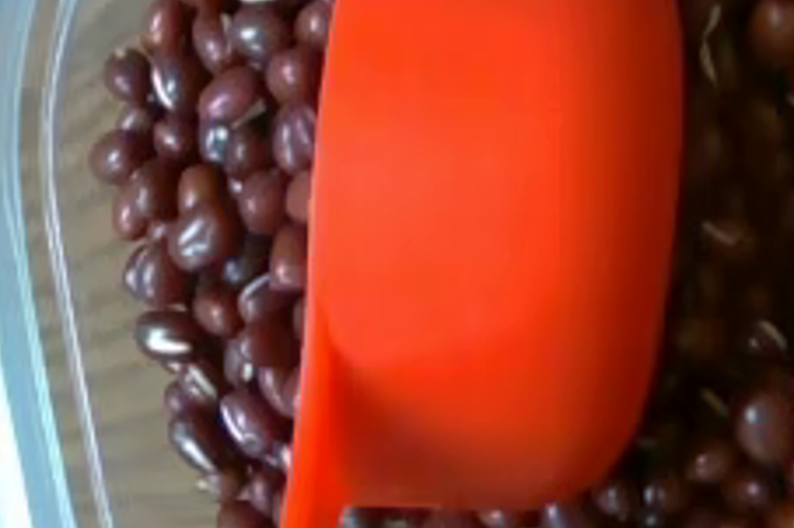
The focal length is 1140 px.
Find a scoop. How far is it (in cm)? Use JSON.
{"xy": [494, 145], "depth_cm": 8.8}
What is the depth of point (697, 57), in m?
0.11
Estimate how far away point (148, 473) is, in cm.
23.3
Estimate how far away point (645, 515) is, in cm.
11.5
